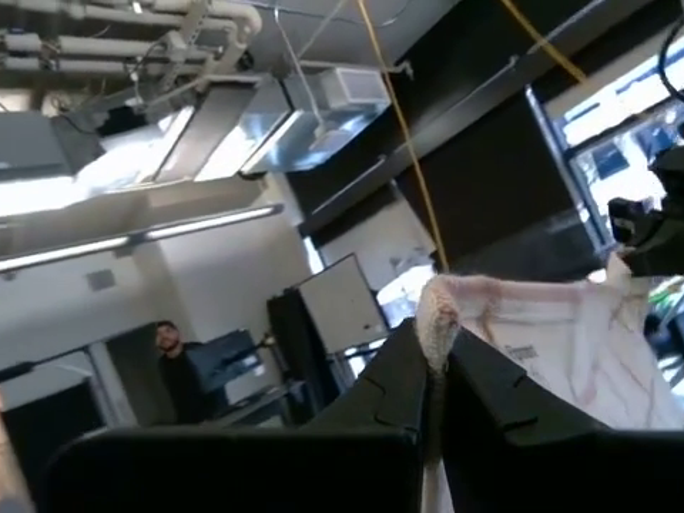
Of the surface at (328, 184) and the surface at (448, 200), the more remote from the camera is the surface at (328, 184).
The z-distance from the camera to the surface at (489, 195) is 11.1ft.
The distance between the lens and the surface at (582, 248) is 10.1ft.
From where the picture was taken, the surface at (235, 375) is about 10.6ft away.
